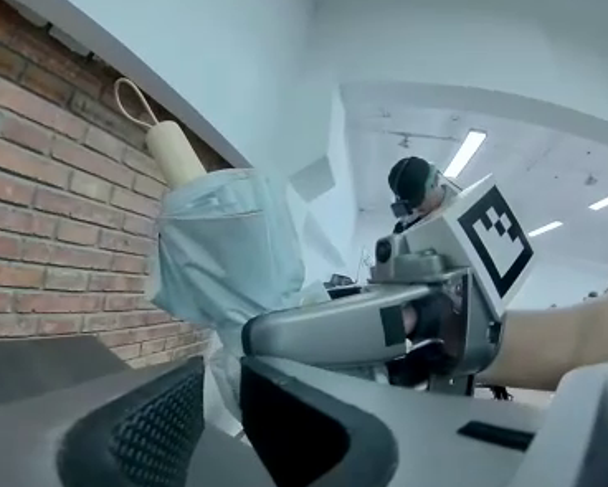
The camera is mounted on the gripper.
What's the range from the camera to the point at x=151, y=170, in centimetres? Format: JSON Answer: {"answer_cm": 61.6}
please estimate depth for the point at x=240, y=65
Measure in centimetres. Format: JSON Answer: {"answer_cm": 74.5}
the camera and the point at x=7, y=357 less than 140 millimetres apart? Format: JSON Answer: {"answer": false}
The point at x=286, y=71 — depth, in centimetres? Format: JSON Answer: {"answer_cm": 113.4}
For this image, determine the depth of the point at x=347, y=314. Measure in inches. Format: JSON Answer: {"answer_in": 4.5}
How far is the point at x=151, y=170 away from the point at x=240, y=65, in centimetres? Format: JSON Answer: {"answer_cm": 49.8}
